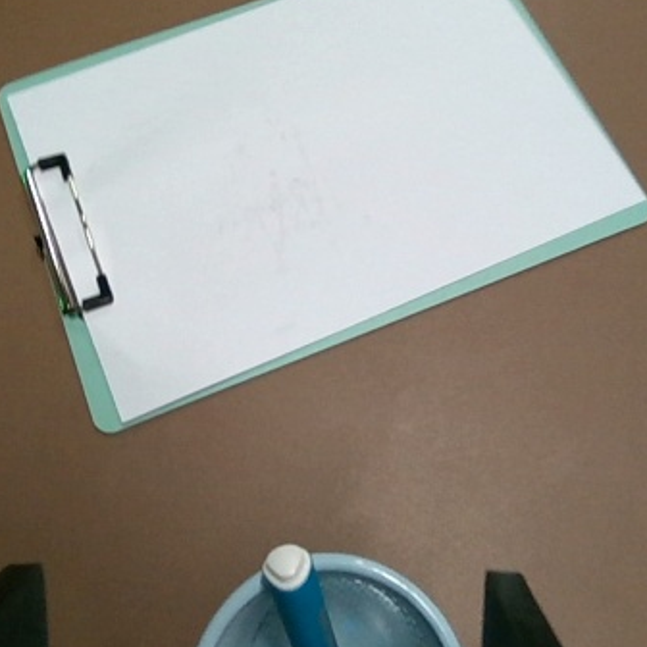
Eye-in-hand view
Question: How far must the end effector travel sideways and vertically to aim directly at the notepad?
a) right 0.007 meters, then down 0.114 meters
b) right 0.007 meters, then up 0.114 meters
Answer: b

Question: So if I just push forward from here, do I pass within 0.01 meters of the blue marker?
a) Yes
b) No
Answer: b

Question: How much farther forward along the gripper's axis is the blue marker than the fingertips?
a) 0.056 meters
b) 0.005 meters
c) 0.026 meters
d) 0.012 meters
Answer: a

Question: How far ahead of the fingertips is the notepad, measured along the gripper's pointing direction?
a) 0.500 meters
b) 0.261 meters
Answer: b

